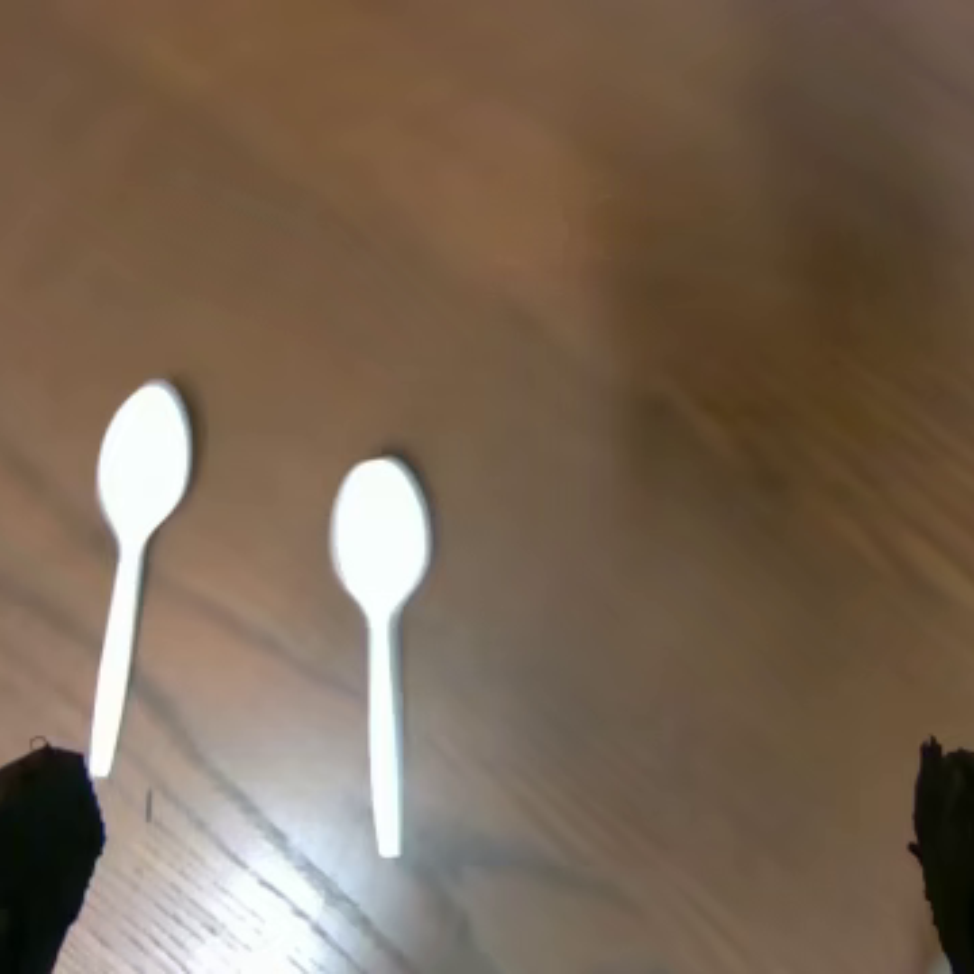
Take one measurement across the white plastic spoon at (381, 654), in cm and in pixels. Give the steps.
True size ≈ 17.0 cm
Endpoints: (381, 458), (381, 856)
Size in pixels = 856 - 458 = 398 px
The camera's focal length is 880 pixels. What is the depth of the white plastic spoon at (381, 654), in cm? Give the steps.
Distance from the camera = focal length × true size / size in pixels = 880 × 17.0 / 398 = 37.6 cm
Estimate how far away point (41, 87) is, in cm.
42.8
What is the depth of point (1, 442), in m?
0.402
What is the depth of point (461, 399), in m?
0.400
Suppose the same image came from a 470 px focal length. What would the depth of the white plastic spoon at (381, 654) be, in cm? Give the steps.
Distance from the camera = focal length × true size / size in pixels = 470 × 17.0 / 398 = 20.1 cm
